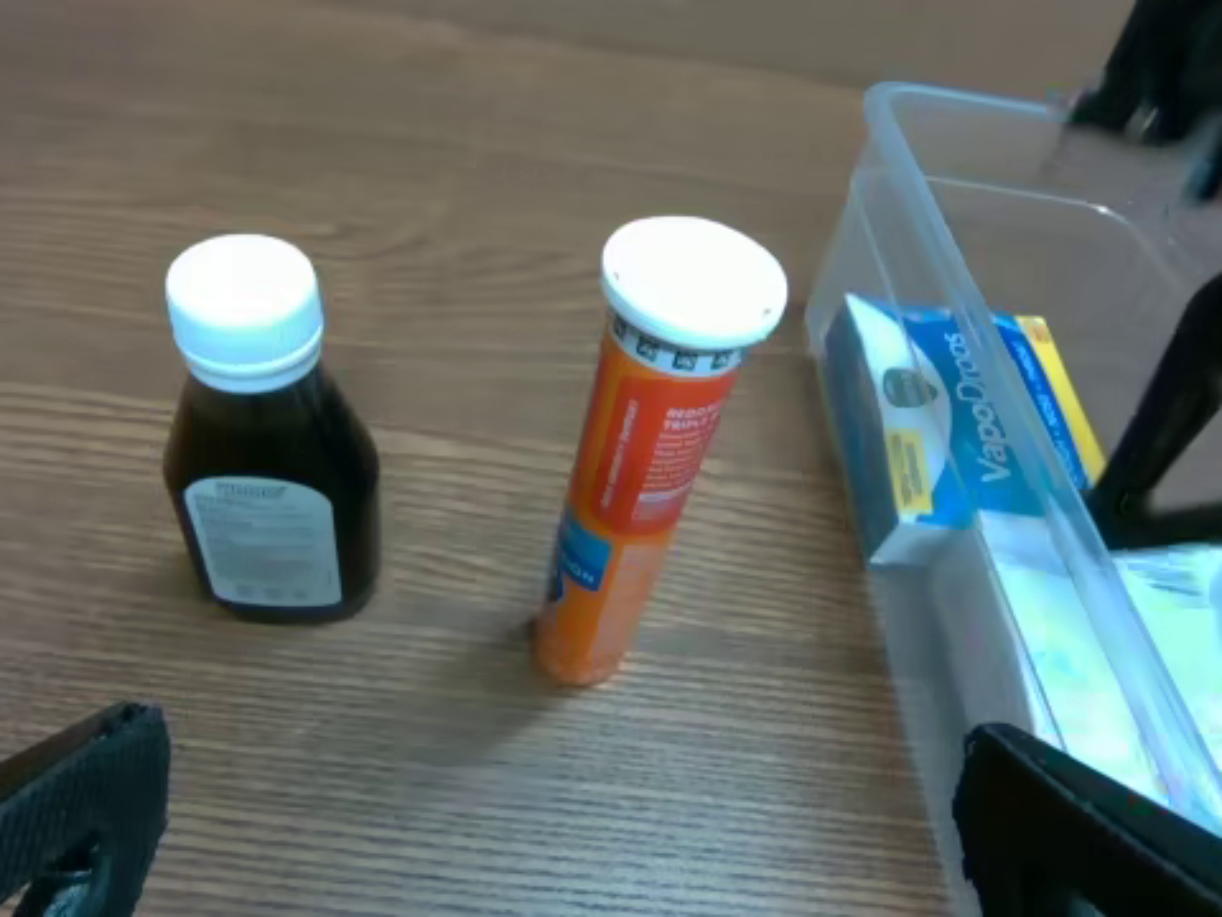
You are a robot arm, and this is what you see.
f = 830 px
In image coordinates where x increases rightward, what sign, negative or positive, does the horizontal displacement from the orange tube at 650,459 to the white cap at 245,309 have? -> negative
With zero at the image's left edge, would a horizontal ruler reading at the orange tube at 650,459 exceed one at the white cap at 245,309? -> yes
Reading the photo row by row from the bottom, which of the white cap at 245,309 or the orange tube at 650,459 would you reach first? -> the orange tube
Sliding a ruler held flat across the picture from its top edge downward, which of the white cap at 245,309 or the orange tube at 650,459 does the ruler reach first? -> the white cap
